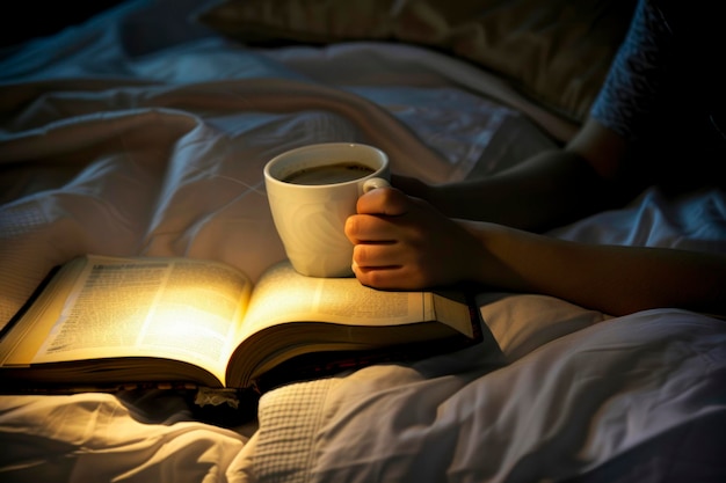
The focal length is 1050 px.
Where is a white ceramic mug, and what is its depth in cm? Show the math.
Location: (321, 202)
Opposite edges: (299, 271), (340, 143)
Apparent size = sqrt((340 - 299)**2 + (271 - 143)**2) = 134 px
Real size ~ 9.8 cm
Distance = focal length * real size / apparent size = 1050 * 9.8 / 134 = 76.8 cm
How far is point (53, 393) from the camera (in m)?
0.72
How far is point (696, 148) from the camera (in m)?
0.95
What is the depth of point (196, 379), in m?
0.73
